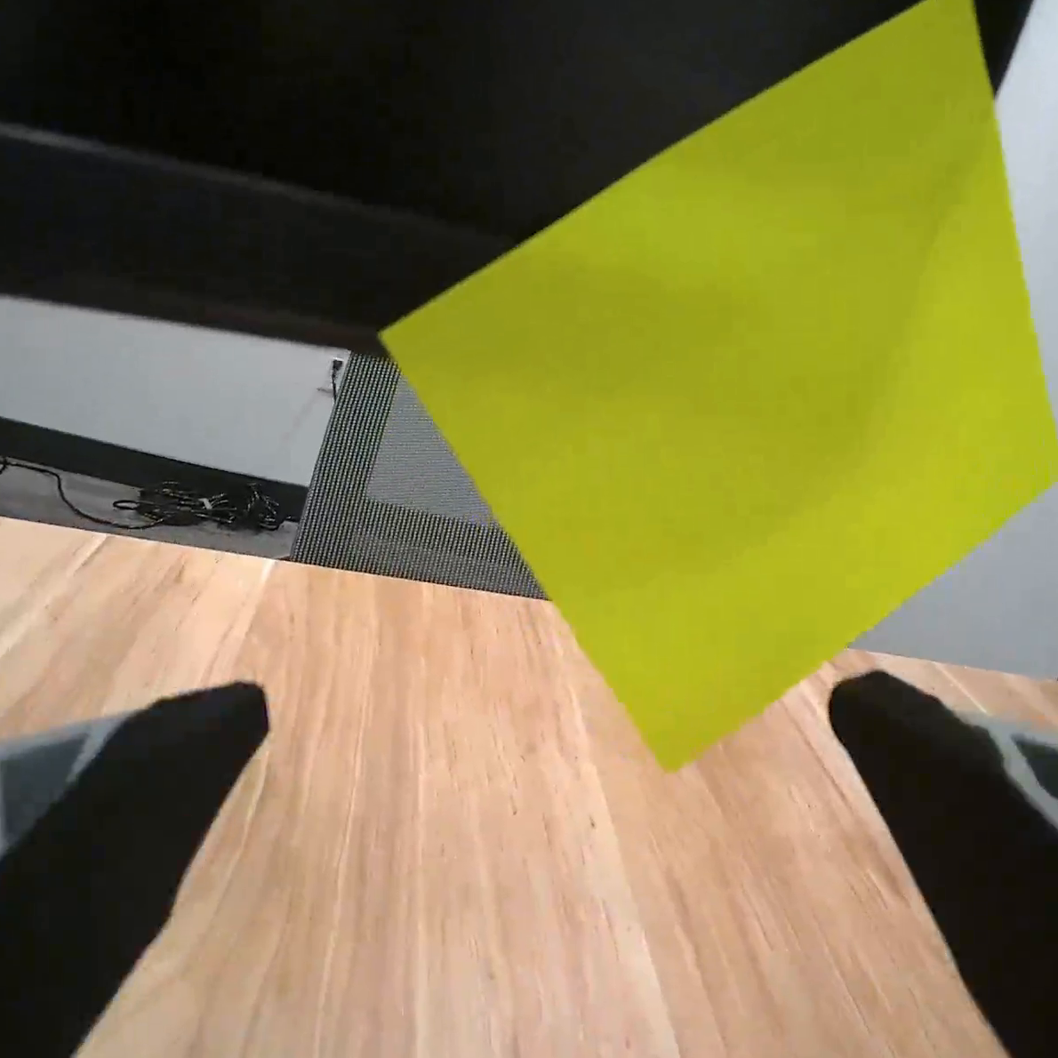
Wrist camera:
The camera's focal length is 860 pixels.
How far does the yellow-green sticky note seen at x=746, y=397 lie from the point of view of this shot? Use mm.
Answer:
103 mm
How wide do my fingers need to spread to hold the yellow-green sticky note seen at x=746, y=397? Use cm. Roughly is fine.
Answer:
7 cm
